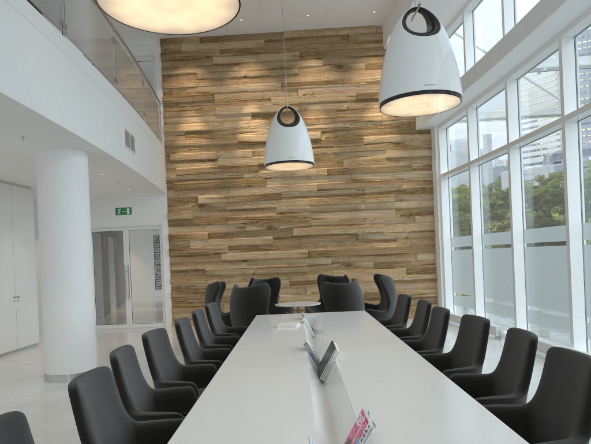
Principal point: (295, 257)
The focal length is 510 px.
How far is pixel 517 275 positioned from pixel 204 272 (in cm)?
677

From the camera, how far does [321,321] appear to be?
242 inches

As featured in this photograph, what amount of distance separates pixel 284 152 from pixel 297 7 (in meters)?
4.09

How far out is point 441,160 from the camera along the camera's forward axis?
11.3 metres

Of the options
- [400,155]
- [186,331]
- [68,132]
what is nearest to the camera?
[186,331]

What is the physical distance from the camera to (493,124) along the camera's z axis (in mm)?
9130

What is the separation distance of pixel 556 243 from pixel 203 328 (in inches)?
200

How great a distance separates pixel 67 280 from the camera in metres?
6.76

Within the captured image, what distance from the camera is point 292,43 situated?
11.8m

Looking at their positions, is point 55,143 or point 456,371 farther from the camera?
point 55,143

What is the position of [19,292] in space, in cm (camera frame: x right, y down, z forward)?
(-512, 65, 950)

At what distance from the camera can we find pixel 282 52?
11802 millimetres

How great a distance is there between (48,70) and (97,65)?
1.78 metres

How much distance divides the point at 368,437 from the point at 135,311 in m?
10.8

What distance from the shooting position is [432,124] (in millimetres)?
11205

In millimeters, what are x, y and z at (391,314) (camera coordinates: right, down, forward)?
(1631, 961, 8687)

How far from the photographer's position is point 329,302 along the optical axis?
748 centimetres

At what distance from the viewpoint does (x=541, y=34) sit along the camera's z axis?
264 inches

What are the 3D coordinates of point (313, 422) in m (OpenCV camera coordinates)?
(0.09, 0.78, 2.42)

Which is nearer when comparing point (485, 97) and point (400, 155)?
point (485, 97)

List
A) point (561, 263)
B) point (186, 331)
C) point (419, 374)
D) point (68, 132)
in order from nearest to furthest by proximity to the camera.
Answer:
1. point (419, 374)
2. point (186, 331)
3. point (68, 132)
4. point (561, 263)

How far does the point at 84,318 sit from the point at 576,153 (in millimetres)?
6841

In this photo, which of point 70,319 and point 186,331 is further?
point 70,319
